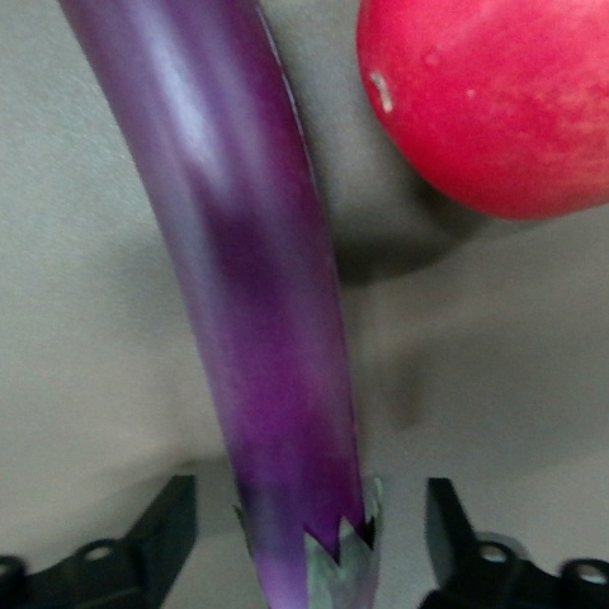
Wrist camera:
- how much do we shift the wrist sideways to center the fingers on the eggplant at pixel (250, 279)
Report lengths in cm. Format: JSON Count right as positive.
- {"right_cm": -1.1}
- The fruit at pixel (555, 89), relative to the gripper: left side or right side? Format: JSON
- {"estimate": "right"}
